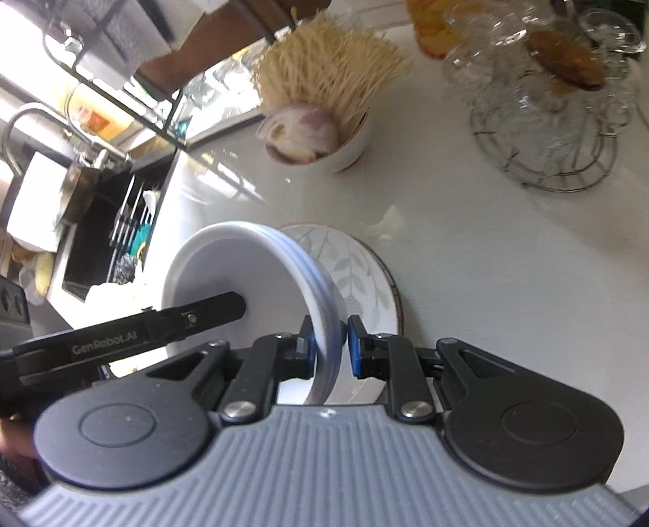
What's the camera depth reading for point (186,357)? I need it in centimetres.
about 8.0 centimeters
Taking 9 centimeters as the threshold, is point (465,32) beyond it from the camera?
yes
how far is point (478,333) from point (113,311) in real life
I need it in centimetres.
about 59.2 centimeters
